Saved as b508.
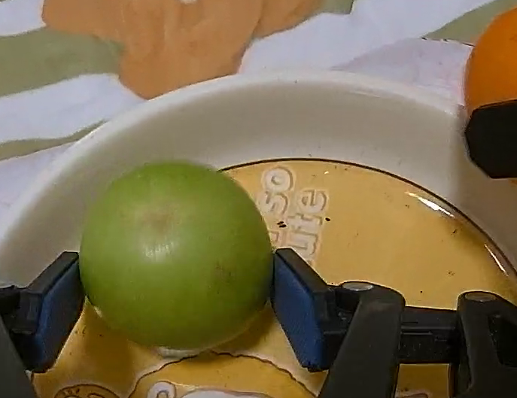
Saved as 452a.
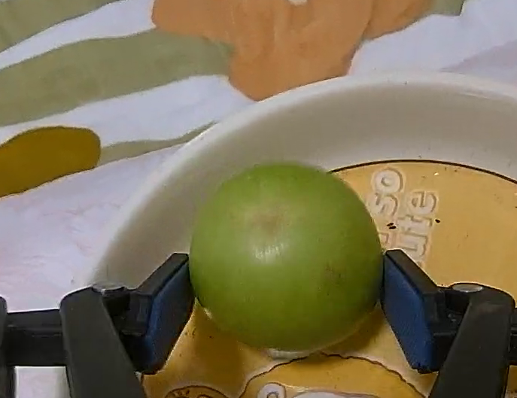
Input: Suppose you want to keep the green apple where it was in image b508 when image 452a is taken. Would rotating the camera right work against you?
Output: no
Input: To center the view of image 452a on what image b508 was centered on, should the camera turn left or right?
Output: right
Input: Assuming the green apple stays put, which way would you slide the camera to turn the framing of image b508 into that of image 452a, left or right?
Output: left
